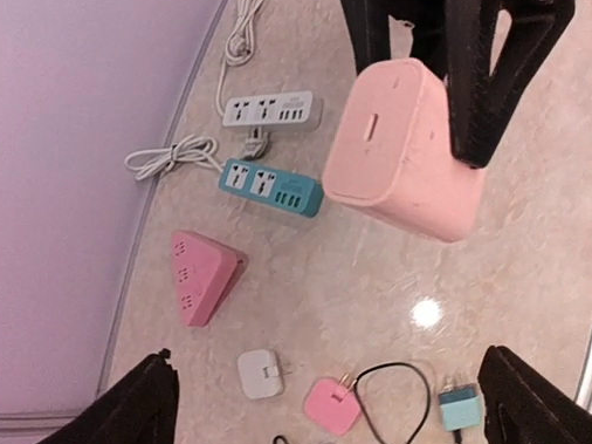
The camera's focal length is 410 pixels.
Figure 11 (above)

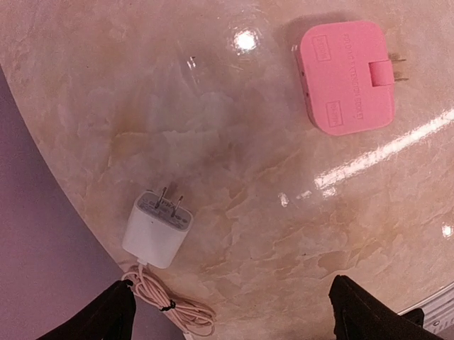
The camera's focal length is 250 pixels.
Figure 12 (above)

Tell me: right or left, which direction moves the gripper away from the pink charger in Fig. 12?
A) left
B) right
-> A
